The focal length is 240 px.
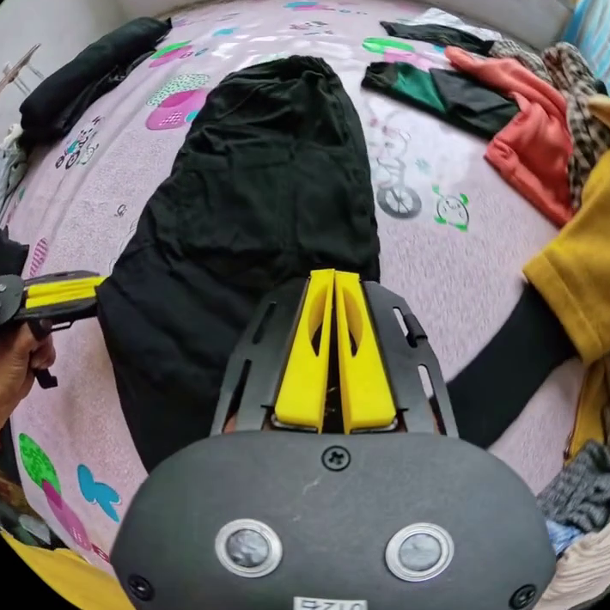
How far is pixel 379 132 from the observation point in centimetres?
32.0

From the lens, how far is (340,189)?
25.5 cm

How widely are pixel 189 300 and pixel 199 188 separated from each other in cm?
16.0

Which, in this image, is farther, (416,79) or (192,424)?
(416,79)

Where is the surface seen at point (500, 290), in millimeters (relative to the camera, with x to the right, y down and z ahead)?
(259, -11, 255)

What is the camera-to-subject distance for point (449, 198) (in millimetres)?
287

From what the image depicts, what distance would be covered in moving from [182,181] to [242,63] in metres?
0.44

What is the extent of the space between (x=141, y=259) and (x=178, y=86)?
52.1 centimetres

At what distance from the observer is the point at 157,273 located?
273mm

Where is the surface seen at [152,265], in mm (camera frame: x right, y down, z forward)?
(-197, -44, 276)

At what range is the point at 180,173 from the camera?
1.004 ft

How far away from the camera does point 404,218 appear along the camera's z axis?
0.29 meters

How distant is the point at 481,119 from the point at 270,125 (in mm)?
408

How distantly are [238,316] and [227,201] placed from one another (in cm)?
15.1

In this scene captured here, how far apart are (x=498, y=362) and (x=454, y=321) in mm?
78

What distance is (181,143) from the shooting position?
351 millimetres

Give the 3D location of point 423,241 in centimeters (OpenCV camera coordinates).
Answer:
(15.2, -7.9, 27.8)

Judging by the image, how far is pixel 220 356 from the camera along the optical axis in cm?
24.5

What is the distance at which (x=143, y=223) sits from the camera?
29.3 cm
